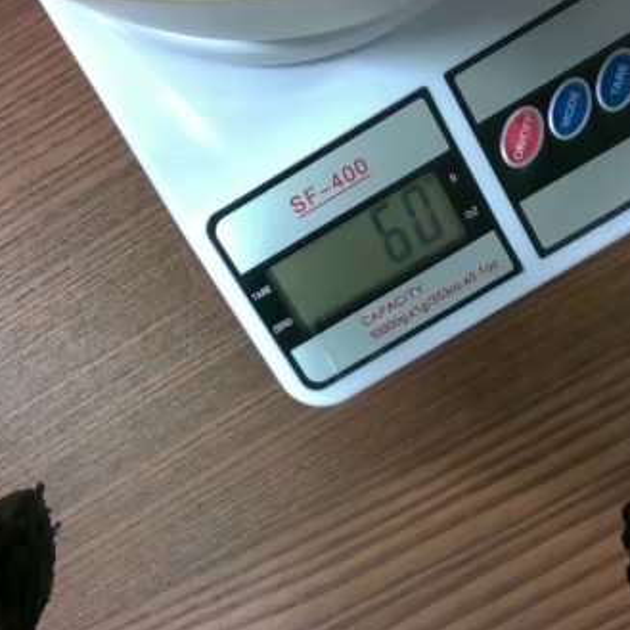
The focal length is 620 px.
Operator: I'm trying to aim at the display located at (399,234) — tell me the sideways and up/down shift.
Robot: 0.012 m to the right; 0.018 m up
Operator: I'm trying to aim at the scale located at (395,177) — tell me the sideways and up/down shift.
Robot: 0.011 m to the right; 0.032 m up
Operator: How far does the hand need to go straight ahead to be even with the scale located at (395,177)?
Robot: 0.090 m
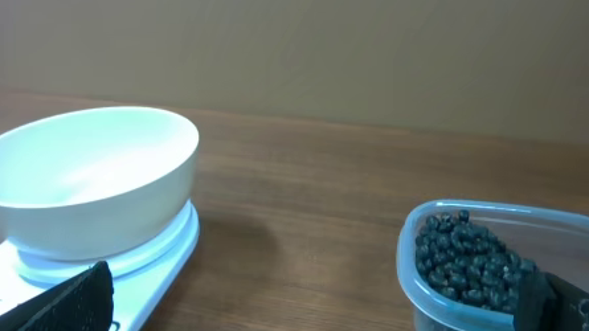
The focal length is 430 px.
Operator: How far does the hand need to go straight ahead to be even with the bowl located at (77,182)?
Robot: 0.264 m
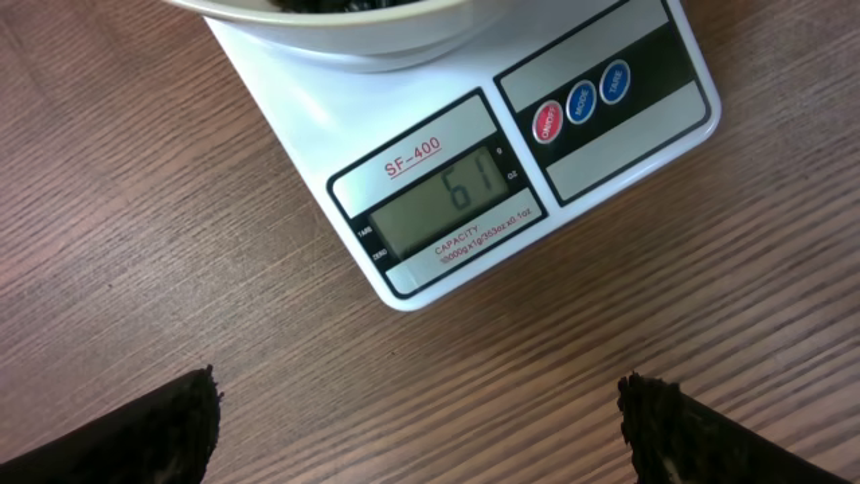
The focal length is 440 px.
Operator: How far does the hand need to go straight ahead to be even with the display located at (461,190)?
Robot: 0.086 m
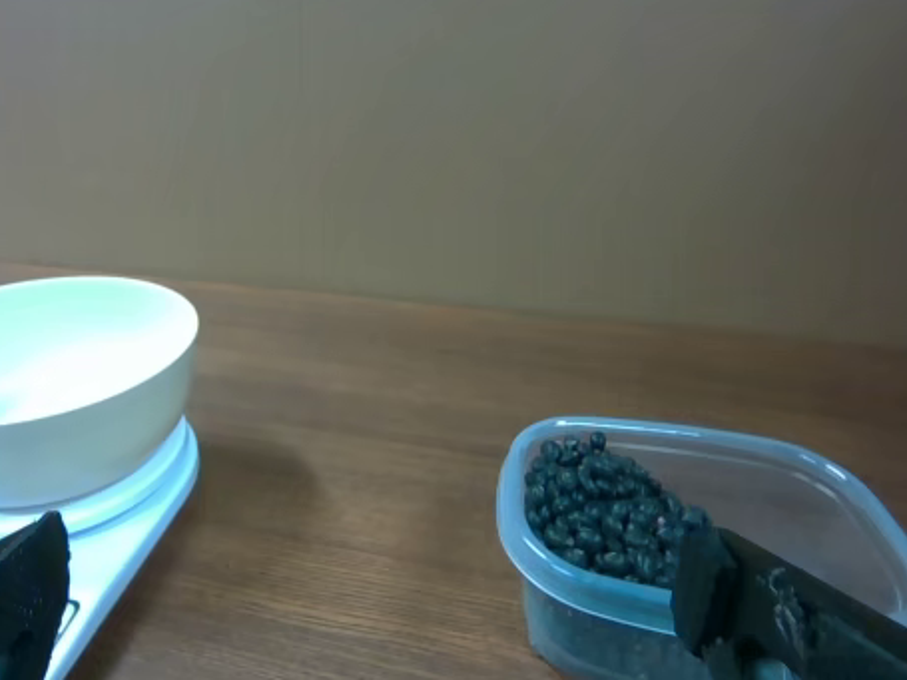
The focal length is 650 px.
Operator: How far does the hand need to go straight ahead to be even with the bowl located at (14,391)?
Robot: 0.263 m
